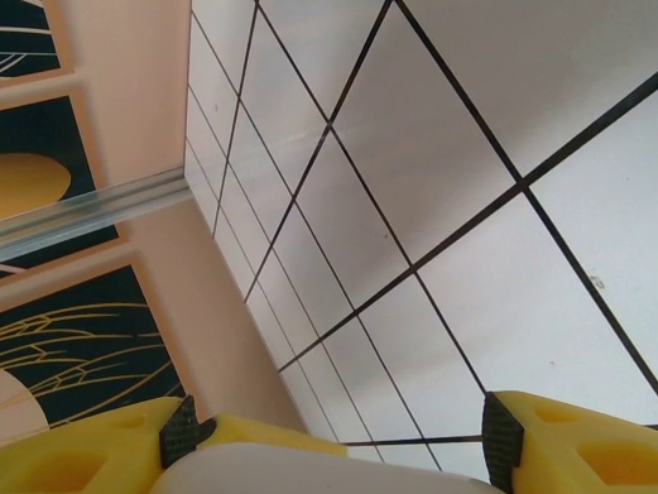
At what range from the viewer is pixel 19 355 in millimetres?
638

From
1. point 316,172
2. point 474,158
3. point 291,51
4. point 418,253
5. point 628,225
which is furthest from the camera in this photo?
point 316,172

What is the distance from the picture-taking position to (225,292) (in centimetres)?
73.4

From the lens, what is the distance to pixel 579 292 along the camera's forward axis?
0.19m

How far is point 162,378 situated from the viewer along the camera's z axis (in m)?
0.68

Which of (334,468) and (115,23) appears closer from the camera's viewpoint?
(334,468)

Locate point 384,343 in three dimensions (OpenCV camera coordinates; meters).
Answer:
(0.038, 0.066, 0.347)

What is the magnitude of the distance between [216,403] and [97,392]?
0.15m

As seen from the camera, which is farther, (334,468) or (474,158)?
(474,158)

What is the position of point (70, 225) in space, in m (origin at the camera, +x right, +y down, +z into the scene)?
(-0.364, -0.030, 0.697)

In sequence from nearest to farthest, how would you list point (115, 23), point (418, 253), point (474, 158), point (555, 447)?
point (555, 447) < point (474, 158) < point (418, 253) < point (115, 23)

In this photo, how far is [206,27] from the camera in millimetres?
415

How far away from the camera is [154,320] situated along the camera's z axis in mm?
699

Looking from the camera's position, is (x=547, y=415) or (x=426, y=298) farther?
(x=426, y=298)

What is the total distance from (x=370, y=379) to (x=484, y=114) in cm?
25.2

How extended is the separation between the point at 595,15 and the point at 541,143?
45mm

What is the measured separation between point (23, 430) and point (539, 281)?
2.136 feet

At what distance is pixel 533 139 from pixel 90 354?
0.65m

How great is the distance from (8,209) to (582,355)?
68.6cm

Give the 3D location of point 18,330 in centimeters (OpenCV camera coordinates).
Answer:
(-40.6, 10.9, 64.8)

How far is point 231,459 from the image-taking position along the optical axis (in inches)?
2.86

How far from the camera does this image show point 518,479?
0.08 metres

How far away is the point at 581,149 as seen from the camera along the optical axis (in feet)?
0.54
